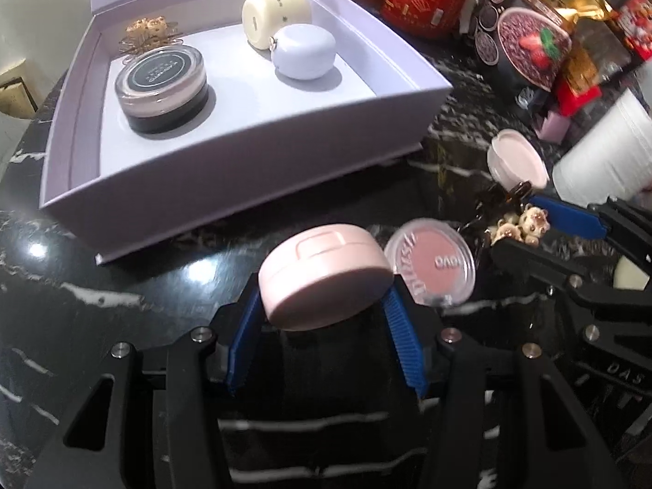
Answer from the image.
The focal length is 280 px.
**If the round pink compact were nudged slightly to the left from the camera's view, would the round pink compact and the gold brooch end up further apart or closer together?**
Closer together

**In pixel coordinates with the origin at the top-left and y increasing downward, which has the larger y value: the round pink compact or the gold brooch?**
The round pink compact

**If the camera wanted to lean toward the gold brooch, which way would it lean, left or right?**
Left

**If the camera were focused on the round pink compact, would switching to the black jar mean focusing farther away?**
Yes

